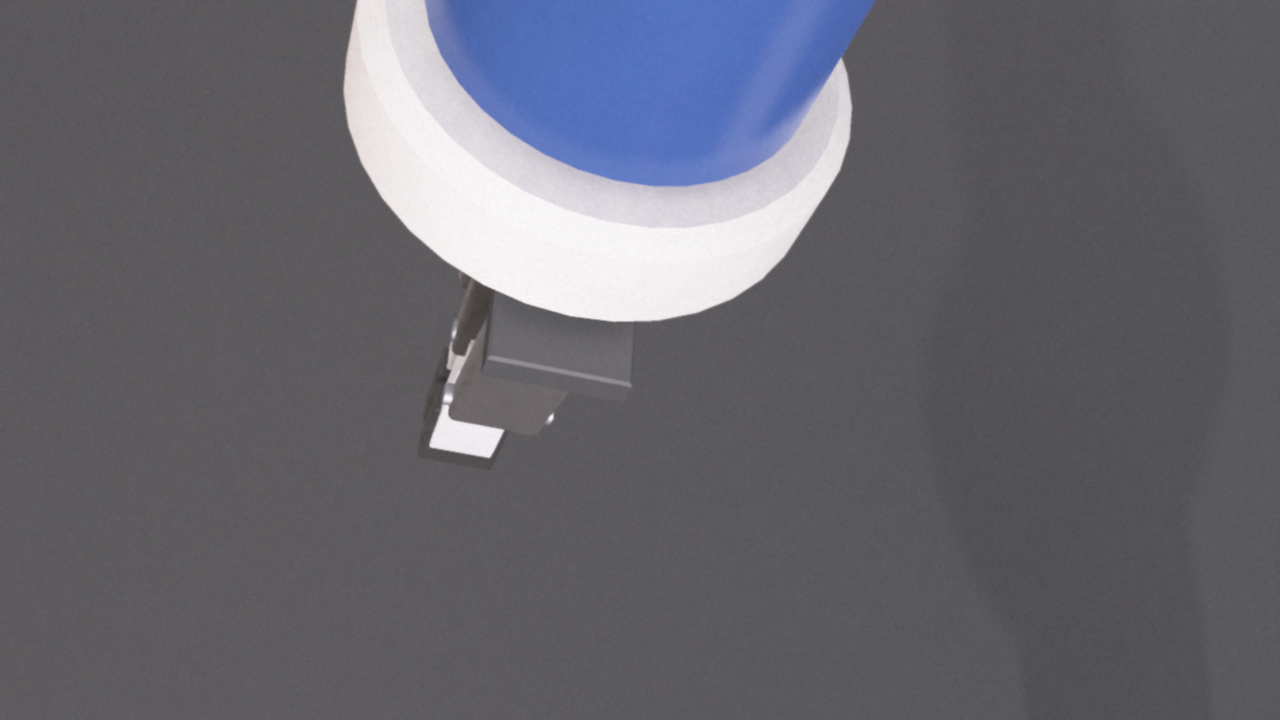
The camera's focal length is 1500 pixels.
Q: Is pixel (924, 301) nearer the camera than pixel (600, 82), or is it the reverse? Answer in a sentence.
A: It's pixel (600, 82).
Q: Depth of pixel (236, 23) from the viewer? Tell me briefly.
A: 0.847 m or so.
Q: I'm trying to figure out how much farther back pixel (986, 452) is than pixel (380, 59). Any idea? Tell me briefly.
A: by 0.503 m
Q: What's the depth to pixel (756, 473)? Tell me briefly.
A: Close to 0.721 m.
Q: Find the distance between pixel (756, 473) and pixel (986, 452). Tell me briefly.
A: Close to 0.113 m.
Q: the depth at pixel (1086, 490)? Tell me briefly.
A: Looks like 0.719 m.
